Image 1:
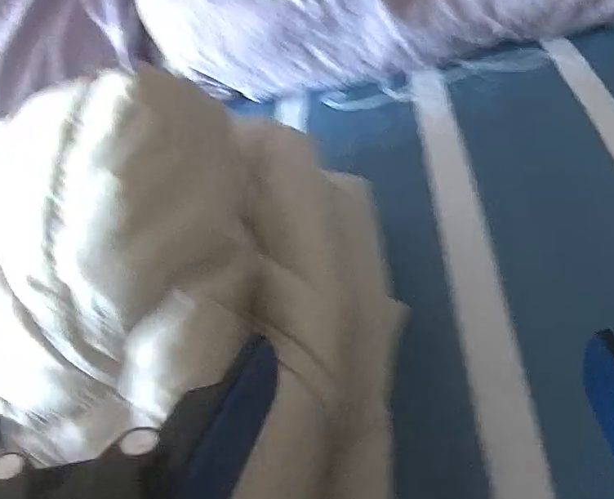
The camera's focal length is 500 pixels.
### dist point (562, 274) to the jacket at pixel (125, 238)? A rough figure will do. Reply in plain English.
From point (562, 274) to the jacket at pixel (125, 238) it is 0.22 metres.

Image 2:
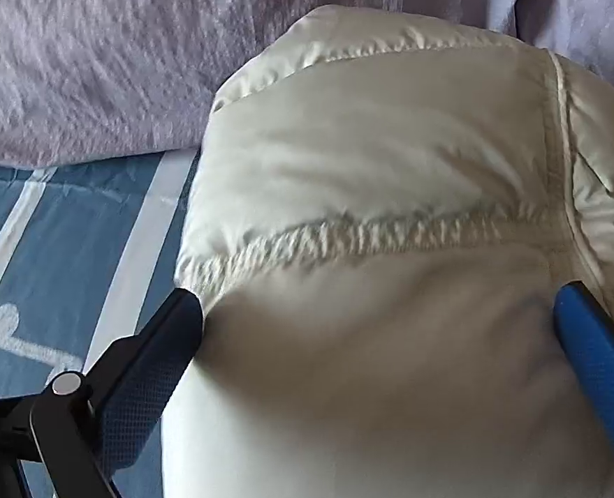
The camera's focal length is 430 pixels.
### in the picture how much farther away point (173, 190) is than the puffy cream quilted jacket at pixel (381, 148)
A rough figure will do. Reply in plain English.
Point (173, 190) sits deeper in the scene than the puffy cream quilted jacket at pixel (381, 148), by 0.17 metres.

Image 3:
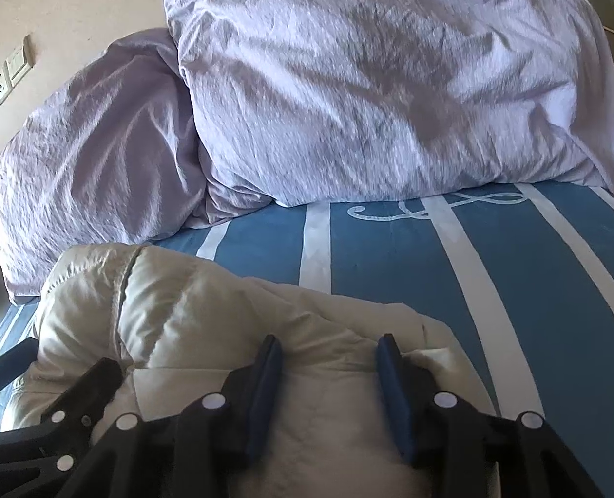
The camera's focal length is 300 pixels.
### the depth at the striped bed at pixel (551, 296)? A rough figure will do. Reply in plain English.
From the look of it, the striped bed at pixel (551, 296) is 0.17 metres from the camera.

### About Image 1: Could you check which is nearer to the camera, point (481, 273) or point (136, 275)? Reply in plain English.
The nearer to the camera, of point (481, 273) and point (136, 275), is point (136, 275).

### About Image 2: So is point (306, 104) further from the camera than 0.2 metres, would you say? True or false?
false

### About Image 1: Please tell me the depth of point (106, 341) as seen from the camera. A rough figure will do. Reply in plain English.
The camera's distance to point (106, 341) comes out to 0.16 metres.

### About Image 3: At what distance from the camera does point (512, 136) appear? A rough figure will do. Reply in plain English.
From where the picture was taken, point (512, 136) is about 0.25 metres away.

